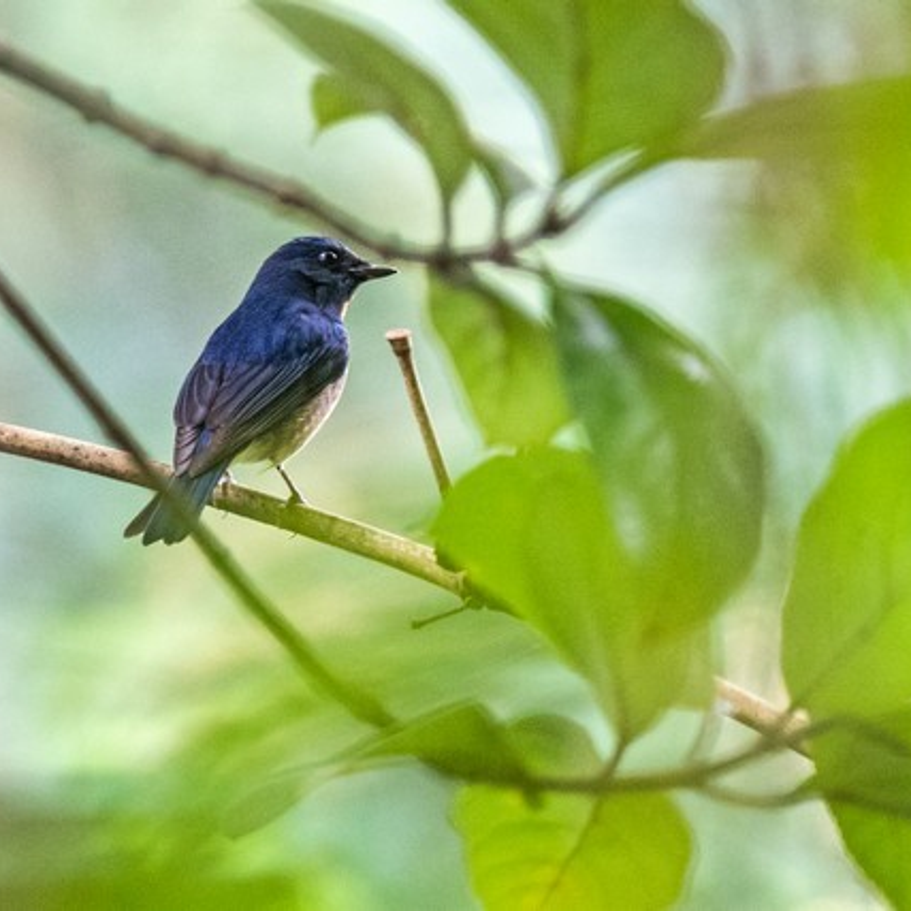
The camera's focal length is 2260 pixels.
Question: how wide is the bird at (261, 378), more than 27 mm?
Answer: Yes

Question: To pick up the thin brown branch at (419, 404), how wide is it across? Roughly is fine.
Answer: Maybe 5 mm.

Question: who is bigger, the thin brown branch at (419, 404) or the bird at (261, 378)?
Answer: The bird is the bigger object.

Question: how far is the bird at (261, 378) from the thin brown branch at (419, 404) in real life
Roughly is fine.
Answer: Roughly 235 mm.

